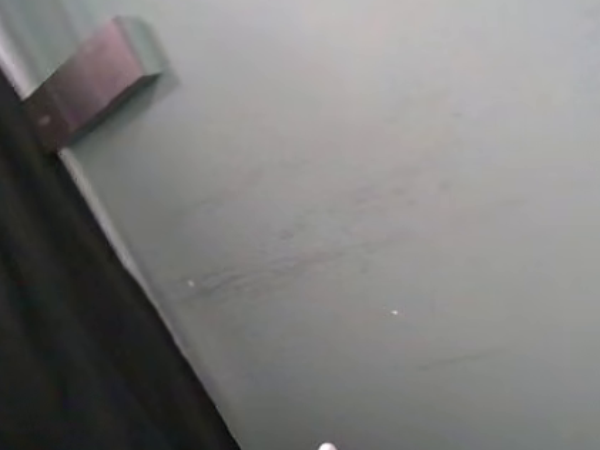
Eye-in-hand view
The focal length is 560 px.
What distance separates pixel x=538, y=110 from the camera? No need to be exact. around 24 in
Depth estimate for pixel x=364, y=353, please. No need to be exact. around 32 in
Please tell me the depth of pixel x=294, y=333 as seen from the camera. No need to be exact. around 34 in
